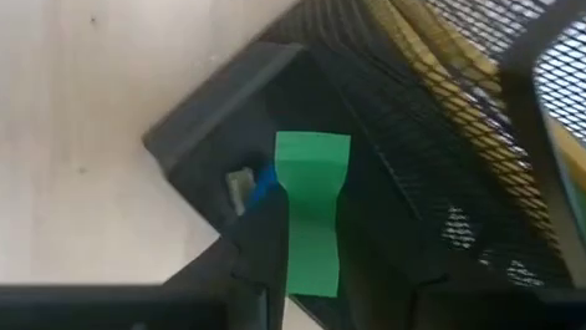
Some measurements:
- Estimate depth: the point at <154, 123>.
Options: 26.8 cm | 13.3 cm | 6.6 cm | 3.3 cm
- 13.3 cm
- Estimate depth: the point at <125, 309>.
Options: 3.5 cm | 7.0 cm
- 3.5 cm
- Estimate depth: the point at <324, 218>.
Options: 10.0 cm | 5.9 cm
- 10.0 cm
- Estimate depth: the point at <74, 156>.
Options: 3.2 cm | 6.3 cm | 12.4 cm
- 12.4 cm
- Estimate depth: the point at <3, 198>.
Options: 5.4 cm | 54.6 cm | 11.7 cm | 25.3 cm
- 11.7 cm
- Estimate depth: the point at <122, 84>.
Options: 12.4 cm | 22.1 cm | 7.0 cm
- 12.4 cm
